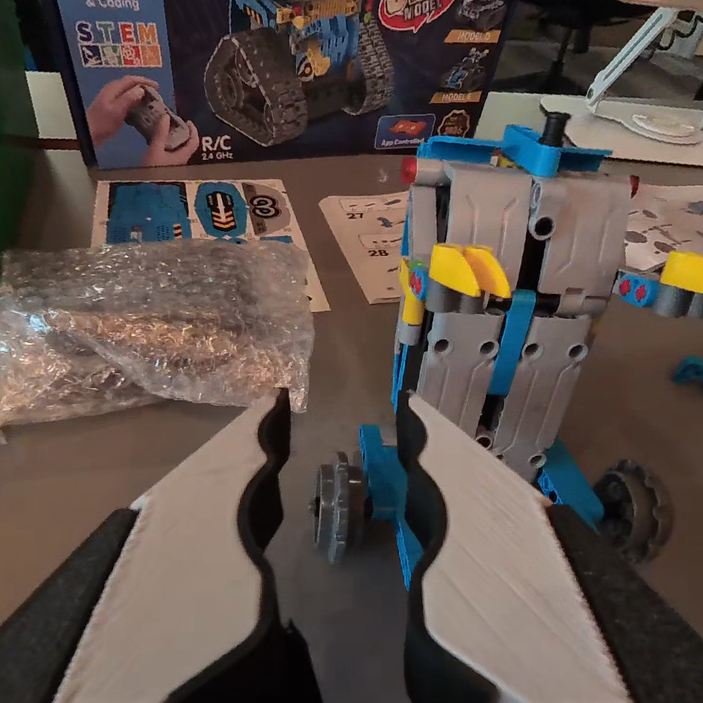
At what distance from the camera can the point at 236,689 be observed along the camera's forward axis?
0.203 ft

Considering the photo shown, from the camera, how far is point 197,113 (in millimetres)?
420

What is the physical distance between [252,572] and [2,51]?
1.272 feet

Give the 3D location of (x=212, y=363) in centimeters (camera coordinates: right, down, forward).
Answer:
(-5.8, 0.7, 22.5)

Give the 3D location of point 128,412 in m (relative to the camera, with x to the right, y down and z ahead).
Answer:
(-0.100, 0.030, 0.239)

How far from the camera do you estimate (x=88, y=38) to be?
368mm

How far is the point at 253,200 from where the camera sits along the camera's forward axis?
16.06 inches

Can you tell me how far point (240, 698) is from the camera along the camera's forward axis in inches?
2.48

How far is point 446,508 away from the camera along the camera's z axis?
0.297 feet

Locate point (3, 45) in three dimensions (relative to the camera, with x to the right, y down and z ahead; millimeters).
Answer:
(-206, -174, 357)

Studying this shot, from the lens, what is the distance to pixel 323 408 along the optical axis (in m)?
0.254

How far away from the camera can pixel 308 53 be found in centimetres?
42.2

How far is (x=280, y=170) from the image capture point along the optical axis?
0.451 metres
